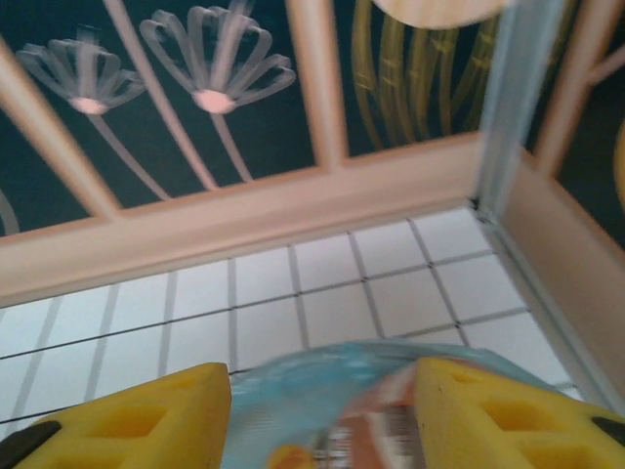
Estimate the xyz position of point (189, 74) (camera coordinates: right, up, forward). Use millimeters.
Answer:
(-145, 194, 454)

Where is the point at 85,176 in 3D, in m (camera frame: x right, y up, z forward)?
(-0.316, 0.087, 0.533)

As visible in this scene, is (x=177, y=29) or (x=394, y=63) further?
(x=394, y=63)

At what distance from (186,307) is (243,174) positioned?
219 millimetres

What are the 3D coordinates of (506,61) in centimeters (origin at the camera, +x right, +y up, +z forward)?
(24.9, 22.7, 49.0)

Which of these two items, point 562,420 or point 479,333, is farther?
point 479,333

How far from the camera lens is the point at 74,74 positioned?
0.44 metres

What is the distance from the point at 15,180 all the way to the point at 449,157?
629mm

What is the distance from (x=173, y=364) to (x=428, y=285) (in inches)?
14.57

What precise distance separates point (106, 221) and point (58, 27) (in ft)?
0.92

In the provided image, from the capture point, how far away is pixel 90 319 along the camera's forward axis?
23.53 inches

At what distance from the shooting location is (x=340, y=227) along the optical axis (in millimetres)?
648

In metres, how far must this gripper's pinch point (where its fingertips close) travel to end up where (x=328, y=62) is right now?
0.45

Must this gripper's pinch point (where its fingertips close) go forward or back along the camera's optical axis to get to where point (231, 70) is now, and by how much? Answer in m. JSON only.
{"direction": "forward", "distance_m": 0.366}

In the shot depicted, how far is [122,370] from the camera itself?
0.53 metres

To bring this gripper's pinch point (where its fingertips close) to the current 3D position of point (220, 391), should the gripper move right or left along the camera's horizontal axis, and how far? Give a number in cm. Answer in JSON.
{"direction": "left", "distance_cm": 2.3}

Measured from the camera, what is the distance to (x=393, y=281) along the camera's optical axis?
55.8cm

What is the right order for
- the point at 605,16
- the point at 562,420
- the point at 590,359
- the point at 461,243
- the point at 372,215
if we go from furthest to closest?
the point at 372,215 > the point at 461,243 > the point at 590,359 > the point at 605,16 > the point at 562,420

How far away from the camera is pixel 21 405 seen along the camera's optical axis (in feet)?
1.70

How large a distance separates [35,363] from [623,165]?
0.79m

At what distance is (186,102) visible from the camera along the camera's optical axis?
18.82 inches

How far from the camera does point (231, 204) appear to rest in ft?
1.99

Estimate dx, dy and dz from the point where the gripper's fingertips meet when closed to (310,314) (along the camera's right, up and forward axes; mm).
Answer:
(-5, -72, 452)

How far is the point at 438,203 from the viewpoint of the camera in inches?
25.69

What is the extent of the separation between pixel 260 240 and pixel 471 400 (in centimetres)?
59.7

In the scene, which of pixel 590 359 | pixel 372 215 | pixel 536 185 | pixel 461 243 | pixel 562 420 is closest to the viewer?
pixel 562 420
